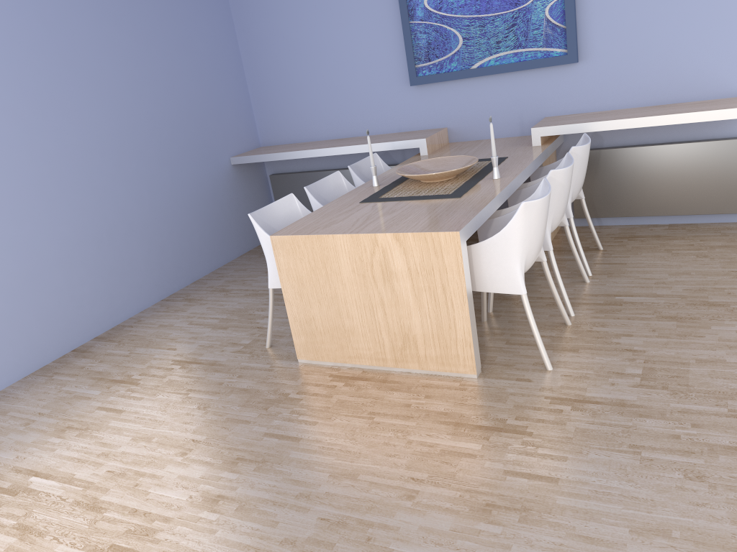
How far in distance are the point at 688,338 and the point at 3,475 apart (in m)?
3.19

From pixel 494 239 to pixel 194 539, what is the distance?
5.61ft

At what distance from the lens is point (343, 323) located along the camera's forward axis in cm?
320

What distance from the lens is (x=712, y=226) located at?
172 inches

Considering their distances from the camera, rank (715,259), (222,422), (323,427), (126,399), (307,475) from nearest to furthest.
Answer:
(307,475), (323,427), (222,422), (126,399), (715,259)

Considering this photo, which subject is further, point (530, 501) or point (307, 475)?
point (307, 475)

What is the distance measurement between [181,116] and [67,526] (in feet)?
11.1

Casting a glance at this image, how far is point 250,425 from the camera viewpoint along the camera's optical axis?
291cm

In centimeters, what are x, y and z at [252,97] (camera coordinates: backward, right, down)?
(-572, -104, -160)

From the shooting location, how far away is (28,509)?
2.58 m

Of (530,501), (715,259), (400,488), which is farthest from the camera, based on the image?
(715,259)

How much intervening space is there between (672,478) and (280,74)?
4515 mm

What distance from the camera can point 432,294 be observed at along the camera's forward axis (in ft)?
9.54

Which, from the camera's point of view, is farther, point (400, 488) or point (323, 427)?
point (323, 427)

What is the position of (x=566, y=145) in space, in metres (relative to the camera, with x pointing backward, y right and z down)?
(-4.67, 1.45, -0.96)

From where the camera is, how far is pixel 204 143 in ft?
17.1

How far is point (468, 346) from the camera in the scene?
9.59 ft

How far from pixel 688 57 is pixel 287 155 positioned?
2980mm

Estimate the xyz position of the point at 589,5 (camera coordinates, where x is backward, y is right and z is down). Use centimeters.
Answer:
(-427, 148, -181)

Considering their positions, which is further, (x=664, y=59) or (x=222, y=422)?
(x=664, y=59)

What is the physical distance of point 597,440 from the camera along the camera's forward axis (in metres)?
2.39

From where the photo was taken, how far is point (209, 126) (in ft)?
17.3

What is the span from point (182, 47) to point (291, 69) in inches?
36.2
